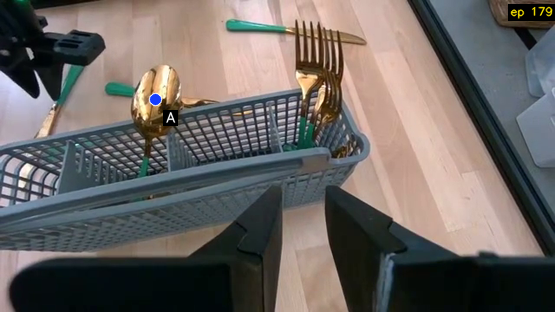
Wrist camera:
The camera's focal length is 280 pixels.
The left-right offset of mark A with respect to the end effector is 0.122 m left.
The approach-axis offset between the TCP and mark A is 0.165 m.
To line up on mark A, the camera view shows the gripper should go up.
